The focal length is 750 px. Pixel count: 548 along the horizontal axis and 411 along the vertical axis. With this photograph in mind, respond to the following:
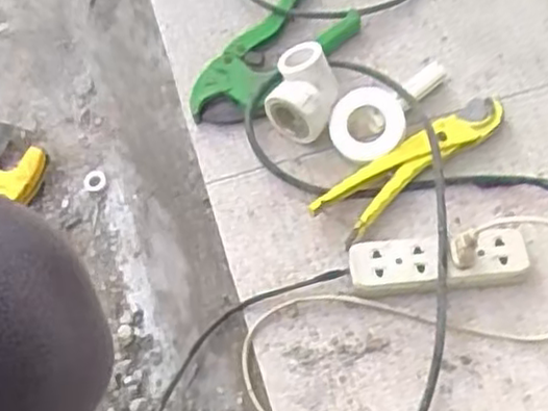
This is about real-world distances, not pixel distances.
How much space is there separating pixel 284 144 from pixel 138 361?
232 mm

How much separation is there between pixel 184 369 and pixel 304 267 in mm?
132

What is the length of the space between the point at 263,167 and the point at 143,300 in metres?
0.161

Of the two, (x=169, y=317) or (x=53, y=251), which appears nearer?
(x=53, y=251)

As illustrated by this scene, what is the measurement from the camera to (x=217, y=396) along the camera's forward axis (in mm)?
608

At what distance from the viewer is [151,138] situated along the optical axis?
730 millimetres

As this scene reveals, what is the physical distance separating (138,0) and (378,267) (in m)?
0.379

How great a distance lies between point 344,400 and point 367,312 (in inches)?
2.91

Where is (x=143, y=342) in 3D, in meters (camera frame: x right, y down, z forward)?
(-0.113, 0.119, 0.655)

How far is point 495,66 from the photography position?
714 millimetres

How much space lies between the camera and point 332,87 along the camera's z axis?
0.668 metres

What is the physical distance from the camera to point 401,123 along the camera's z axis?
2.188ft

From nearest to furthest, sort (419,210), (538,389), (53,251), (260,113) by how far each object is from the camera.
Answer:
1. (53,251)
2. (538,389)
3. (419,210)
4. (260,113)

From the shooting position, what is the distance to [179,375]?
631 millimetres

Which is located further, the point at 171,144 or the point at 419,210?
the point at 171,144

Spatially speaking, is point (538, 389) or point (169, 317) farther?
point (169, 317)

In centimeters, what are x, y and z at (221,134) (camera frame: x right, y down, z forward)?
(-4.9, -6.6, 70.5)

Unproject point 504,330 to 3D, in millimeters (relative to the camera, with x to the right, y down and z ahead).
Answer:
(185, 100, 595)

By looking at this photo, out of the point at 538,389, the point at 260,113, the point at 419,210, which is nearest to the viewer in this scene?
the point at 538,389

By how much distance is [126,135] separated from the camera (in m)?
0.751

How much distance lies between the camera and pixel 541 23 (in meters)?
0.730

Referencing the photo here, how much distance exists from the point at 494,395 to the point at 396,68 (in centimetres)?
31.9

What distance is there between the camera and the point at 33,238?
0.838ft
